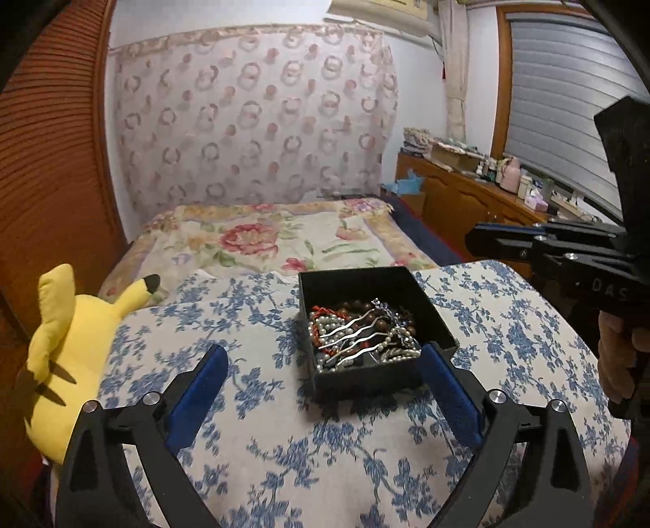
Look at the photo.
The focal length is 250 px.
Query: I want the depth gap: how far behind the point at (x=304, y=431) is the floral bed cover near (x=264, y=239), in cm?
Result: 84.8 centimetres.
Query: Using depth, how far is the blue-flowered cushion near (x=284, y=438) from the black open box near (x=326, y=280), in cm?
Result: 16.9 centimetres.
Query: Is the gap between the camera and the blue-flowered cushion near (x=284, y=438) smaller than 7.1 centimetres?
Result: No.
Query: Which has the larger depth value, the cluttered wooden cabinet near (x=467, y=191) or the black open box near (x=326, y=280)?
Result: The cluttered wooden cabinet.
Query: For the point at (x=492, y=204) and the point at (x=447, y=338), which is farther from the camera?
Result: The point at (x=492, y=204).
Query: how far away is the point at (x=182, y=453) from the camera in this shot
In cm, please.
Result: 14.8 centimetres.
